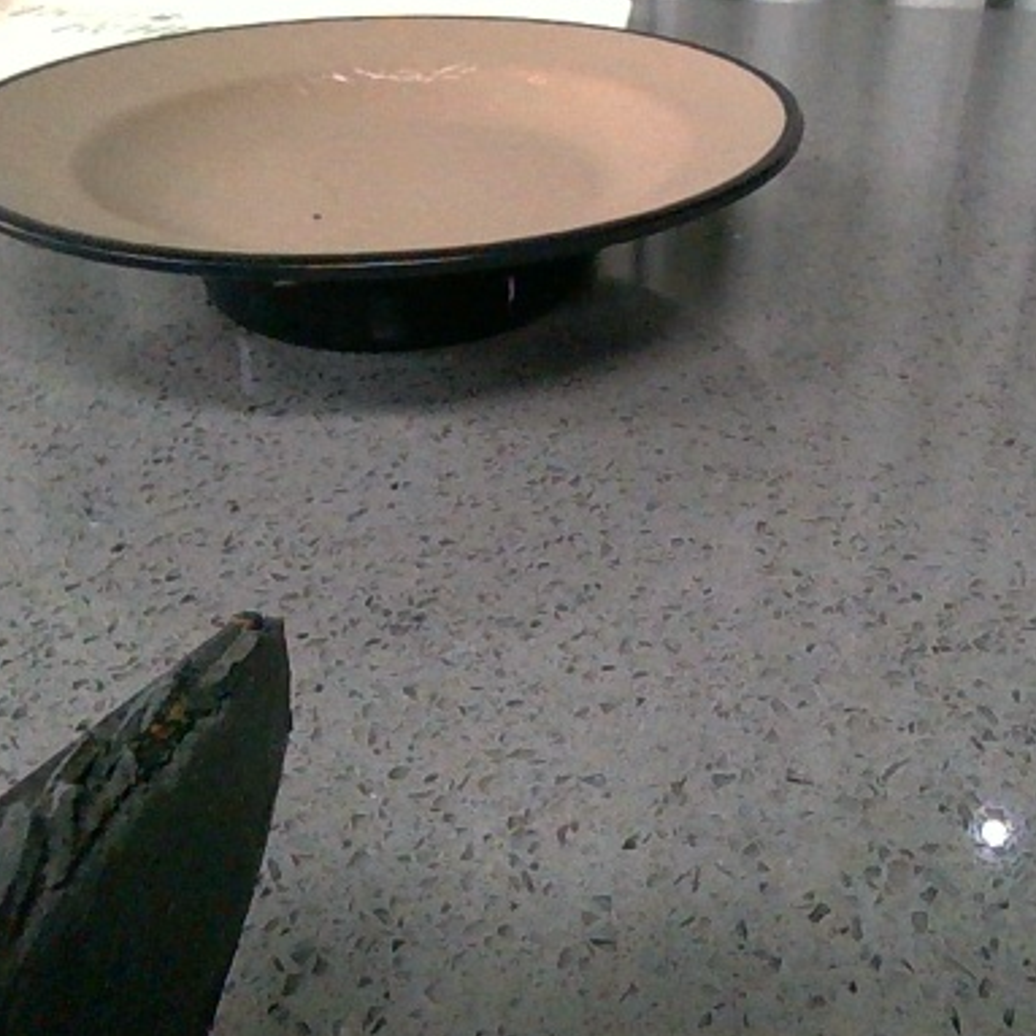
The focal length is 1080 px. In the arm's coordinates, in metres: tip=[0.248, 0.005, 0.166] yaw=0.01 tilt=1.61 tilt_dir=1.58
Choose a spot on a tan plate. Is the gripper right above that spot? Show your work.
Tan plate: at (361, 139)
Where the gripper would land: (693, 1019)
Gap right in the picture ≈ -0.090 m
Gap up in the picture ≈ 0.271 m
Picture right, in the arm's axes = (cos(yaw), sin(yaw)) = (cos(0.01), sin(0.01)) = (1.000, 0.010)
Picture up, in the arm's axes = (-sin(yaw), cos(yaw)) = (-0.010, 1.000)
Move = gap right × picture right + gap up × picture up = -0.090 × (1.000, 0.010) + 0.271 × (-0.010, 1.000) = (-0.093, 0.270) m
New position = tip + move = (0.248, 0.005) + (-0.093, 0.270) = (0.155, 0.275) m
Length of the move = √((-0.093)² + 0.270²) = 0.286 m
Lined up (within 0.02 m)? 0.286 ≥ 0.02, so no
